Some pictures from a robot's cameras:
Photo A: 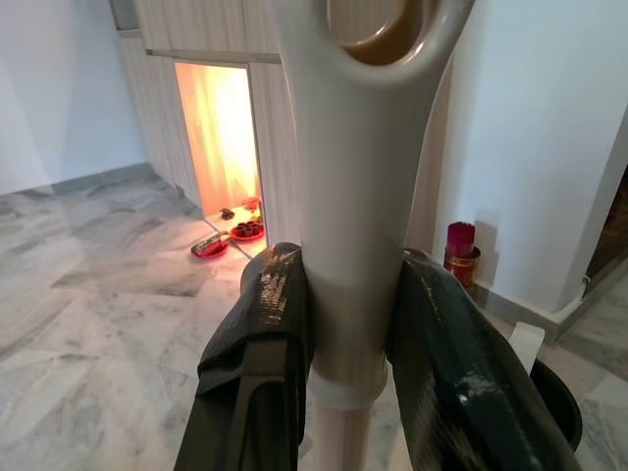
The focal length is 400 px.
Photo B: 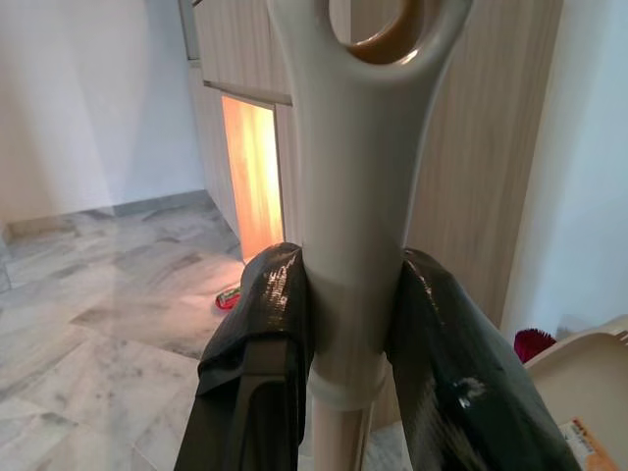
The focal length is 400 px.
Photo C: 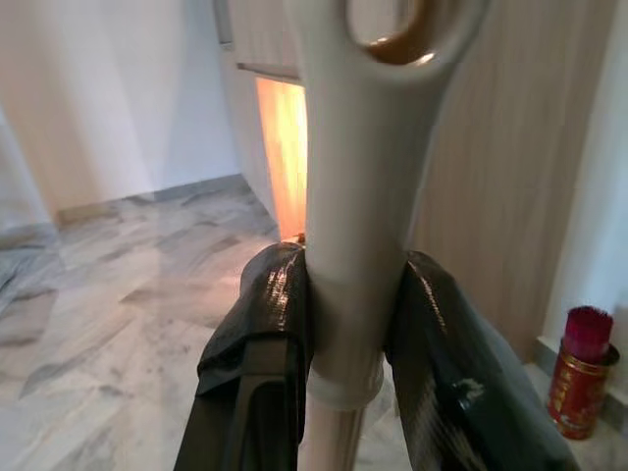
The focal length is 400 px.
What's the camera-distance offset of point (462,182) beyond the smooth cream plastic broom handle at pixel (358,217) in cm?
70.5 centimeters
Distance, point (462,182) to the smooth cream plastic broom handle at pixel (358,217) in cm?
76.1 centimeters
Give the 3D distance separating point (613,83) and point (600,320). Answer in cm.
46.8 centimeters
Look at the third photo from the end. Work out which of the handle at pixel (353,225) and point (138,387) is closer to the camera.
the handle at pixel (353,225)
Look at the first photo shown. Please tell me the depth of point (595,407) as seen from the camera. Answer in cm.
96.6 centimeters
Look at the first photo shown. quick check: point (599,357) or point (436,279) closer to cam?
point (436,279)
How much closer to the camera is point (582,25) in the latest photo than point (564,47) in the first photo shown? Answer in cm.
16.1 centimeters
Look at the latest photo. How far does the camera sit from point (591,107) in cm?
81.5 centimeters
